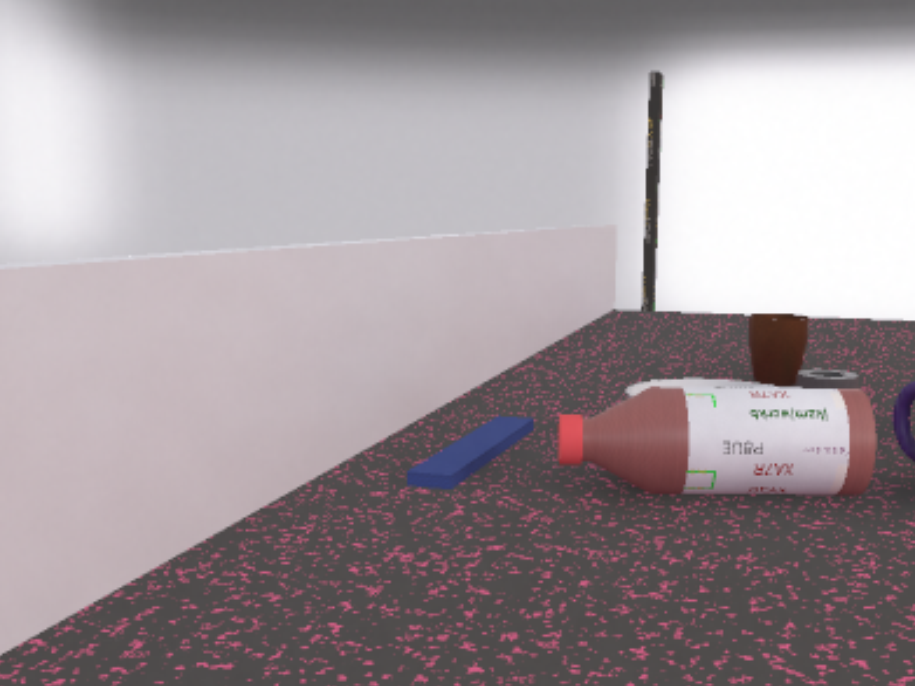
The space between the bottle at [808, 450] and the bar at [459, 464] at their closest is 6.0 cm.
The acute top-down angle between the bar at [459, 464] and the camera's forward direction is 21 degrees.
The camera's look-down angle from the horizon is 8 degrees.
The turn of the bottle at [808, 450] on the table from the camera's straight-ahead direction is 86 degrees.
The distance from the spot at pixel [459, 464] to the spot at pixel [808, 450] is 21.1 cm.
